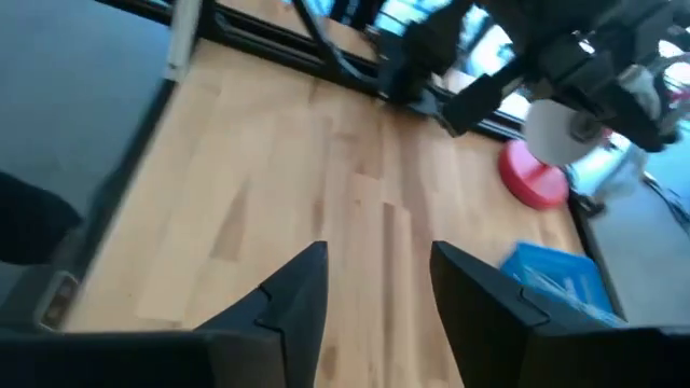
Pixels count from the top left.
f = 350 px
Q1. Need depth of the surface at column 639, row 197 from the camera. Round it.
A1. 252cm.

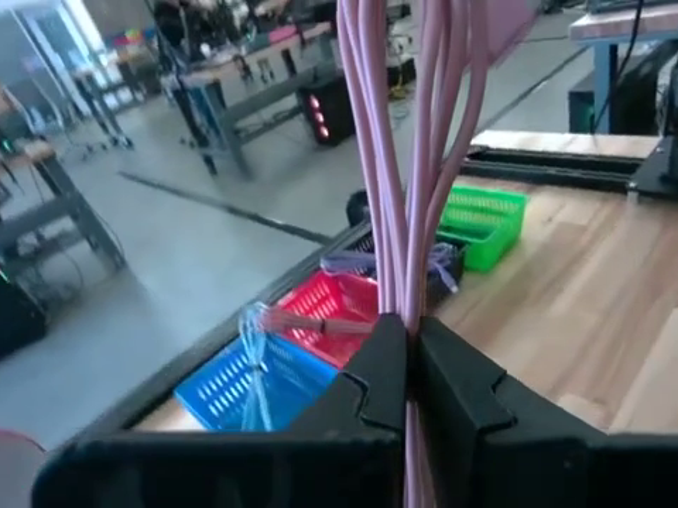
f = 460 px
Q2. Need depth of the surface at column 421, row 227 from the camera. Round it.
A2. 10cm.

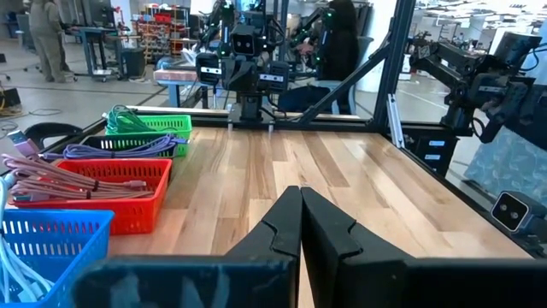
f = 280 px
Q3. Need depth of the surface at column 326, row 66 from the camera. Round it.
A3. 221cm.

